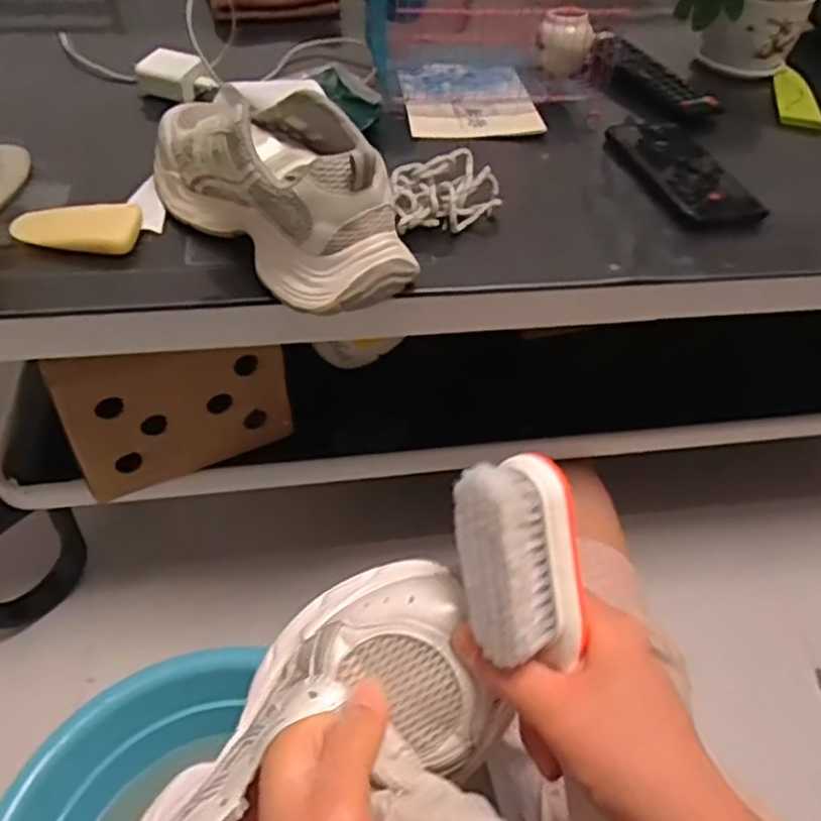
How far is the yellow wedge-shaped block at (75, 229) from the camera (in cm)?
54.3
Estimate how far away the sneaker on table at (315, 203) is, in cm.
52.5
